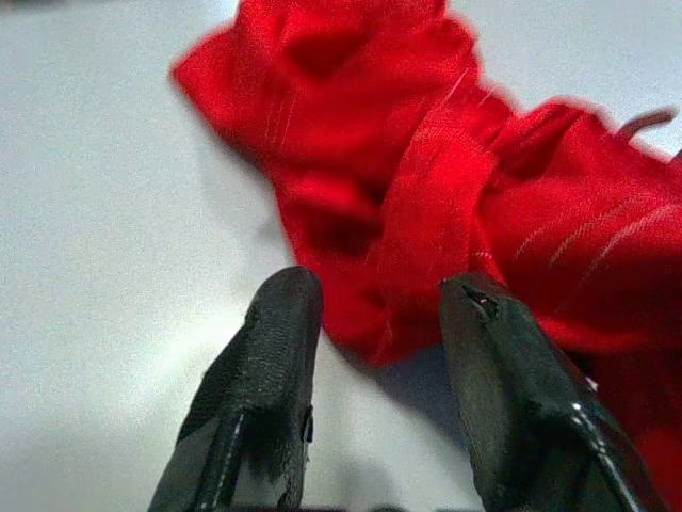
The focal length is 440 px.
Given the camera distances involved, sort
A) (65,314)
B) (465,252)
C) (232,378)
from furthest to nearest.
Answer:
(65,314) > (465,252) > (232,378)

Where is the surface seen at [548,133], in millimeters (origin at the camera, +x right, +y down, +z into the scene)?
(77, -46, 160)

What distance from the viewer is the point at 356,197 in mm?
173

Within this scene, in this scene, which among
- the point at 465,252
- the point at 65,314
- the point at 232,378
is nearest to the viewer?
the point at 232,378

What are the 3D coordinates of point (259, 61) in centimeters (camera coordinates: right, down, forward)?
(-4.4, -10.5, 23.0)

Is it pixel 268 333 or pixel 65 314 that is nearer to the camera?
pixel 268 333

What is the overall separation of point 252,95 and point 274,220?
0.07m

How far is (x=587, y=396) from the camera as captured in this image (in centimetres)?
6.1

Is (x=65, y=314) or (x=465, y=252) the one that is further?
(x=65, y=314)

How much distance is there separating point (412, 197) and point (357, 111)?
74mm

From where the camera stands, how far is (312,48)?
0.754 ft

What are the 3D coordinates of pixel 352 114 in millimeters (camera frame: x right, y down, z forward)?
(4, -62, 188)

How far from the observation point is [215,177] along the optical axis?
0.769 feet

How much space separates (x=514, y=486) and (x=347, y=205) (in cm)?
12.4

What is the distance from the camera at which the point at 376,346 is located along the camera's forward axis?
14.6 centimetres

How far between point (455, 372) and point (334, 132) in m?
0.13

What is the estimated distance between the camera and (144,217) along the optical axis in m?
0.21

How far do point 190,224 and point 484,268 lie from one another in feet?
0.48

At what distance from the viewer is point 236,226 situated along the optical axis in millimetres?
207

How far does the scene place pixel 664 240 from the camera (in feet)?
0.31

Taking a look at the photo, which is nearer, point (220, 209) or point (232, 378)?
point (232, 378)

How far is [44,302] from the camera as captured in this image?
0.583 ft

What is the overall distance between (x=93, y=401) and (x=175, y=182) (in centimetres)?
12.3
